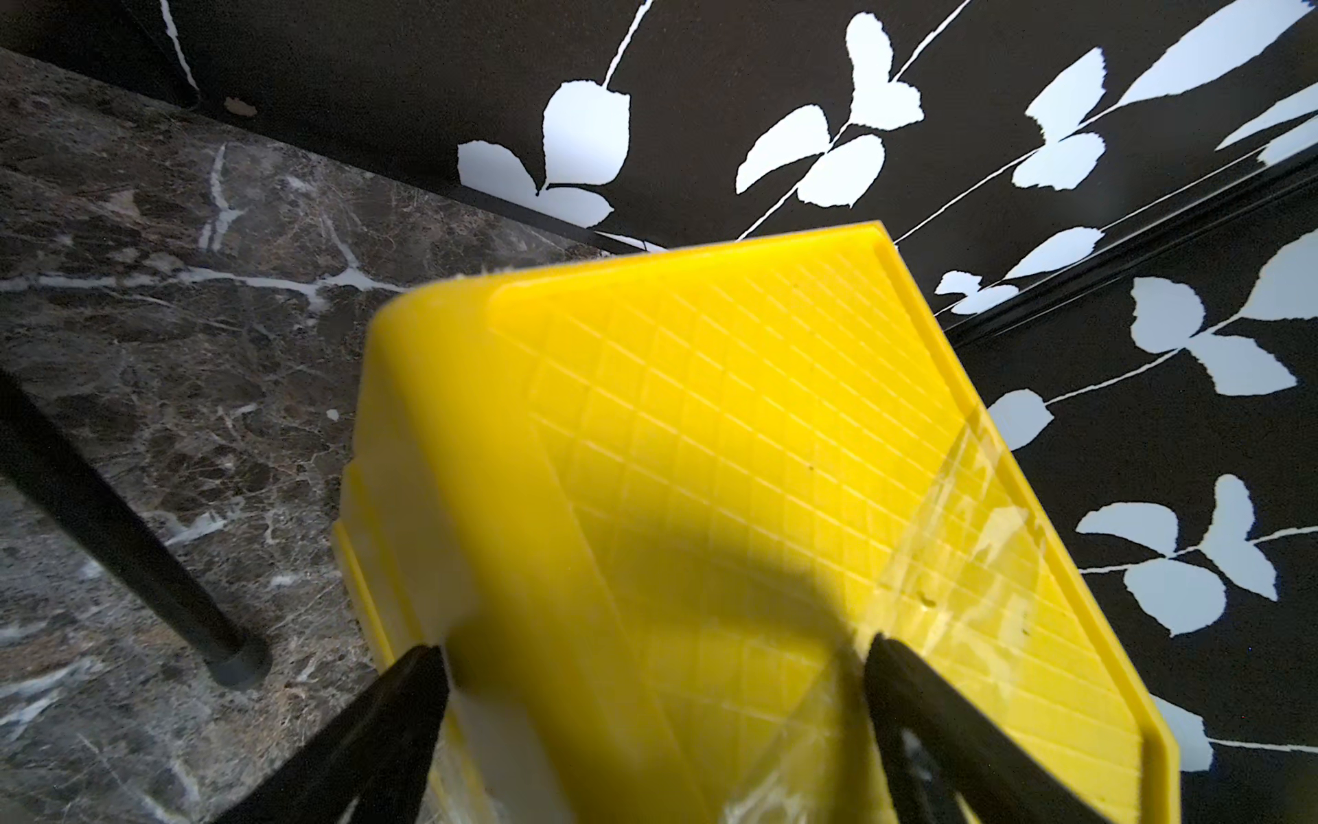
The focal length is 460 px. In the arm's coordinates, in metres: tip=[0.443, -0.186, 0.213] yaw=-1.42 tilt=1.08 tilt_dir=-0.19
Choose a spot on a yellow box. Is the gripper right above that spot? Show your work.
Yellow box: pixel (679, 473)
Where the gripper would land: (648, 660)
Error right in the image ~ -0.007 m, ignoring height (the point only appears right of the landing spot because of the viewpoint)
Error up in the image ~ 0.030 m
Image right, in the arm's axes = (cos(yaw), sin(yaw)) = (cos(-1.42), sin(-1.42)) = (0.150, -0.989)
Image up, in the arm's axes = (-sin(yaw), cos(yaw)) = (0.989, 0.150)
Move = error right * image right + error up * image up = -0.007 * (0.150, -0.989) + 0.030 * (0.989, 0.150) = (0.029, 0.011) m
New position = tip + move = (0.443, -0.186) + (0.029, 0.011) = (0.472, -0.175) m
Distance to move = sqrt(0.029**2 + 0.011**2) = 0.031 m
Lined up (within 0.02 m)? 0.031 >= 0.02, so no
